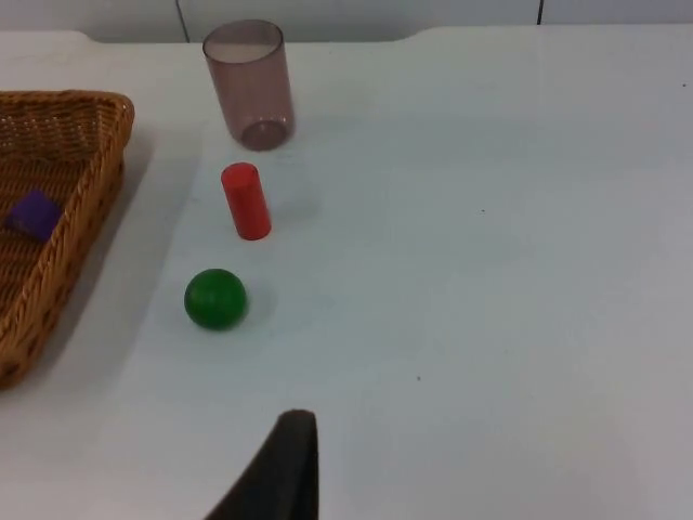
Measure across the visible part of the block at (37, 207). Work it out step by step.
Real size ≈ 3.6 cm
Endpoints: (25, 233), (45, 194)
Apparent size = sqrt((45 - 25)^2 + (233 - 194)^2) = 44 px
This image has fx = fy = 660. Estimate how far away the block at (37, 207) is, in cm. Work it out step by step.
Depth = focal length * real size / apparent size = 660 * 3.6 / 44 = 54.0 cm
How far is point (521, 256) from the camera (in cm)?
51.3
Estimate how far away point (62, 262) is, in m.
0.474
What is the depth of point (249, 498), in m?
0.086
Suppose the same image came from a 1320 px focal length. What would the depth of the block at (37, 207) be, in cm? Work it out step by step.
Depth = focal length * real size / apparent size = 1320 * 3.6 / 44 = 108.0 cm
